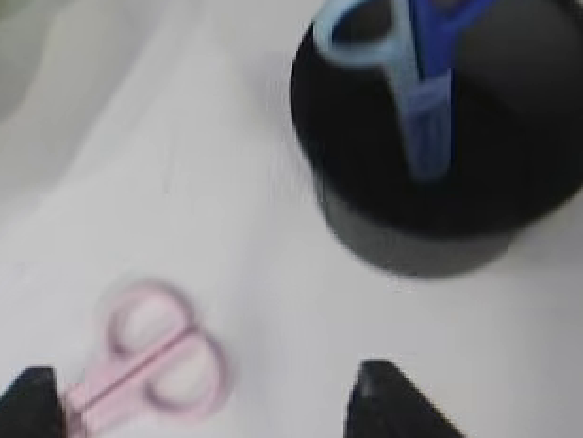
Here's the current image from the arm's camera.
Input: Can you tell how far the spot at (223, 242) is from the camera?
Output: About 34.6 cm.
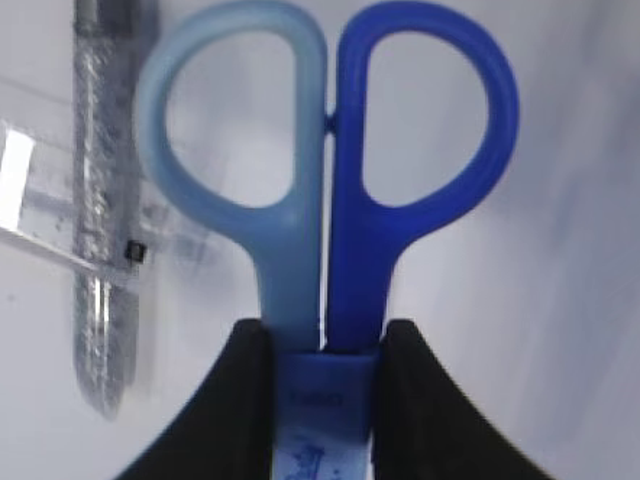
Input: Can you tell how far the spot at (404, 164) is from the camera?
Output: About 17.9 cm.
